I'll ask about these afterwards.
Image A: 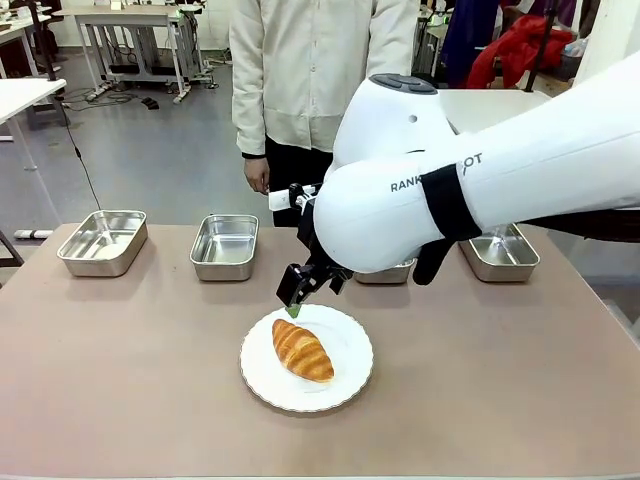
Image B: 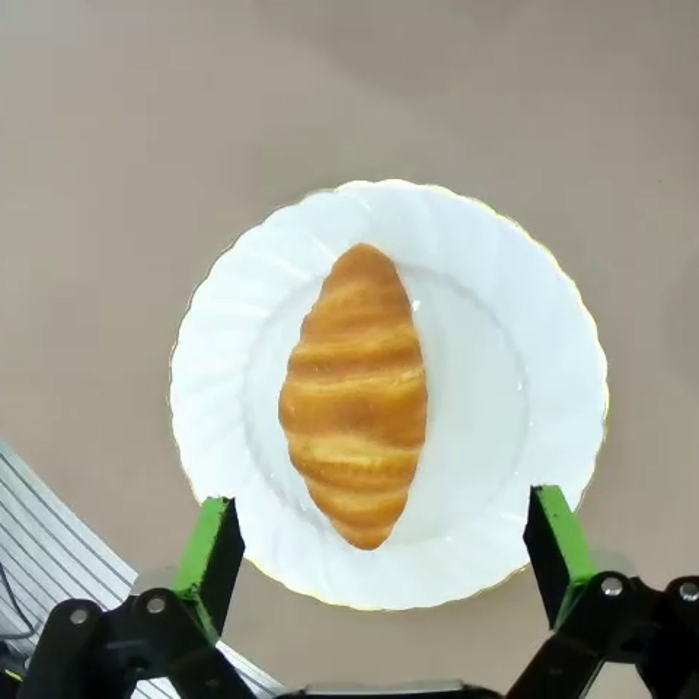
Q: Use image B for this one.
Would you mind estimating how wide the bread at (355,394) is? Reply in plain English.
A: I'd estimate 66 millimeters.
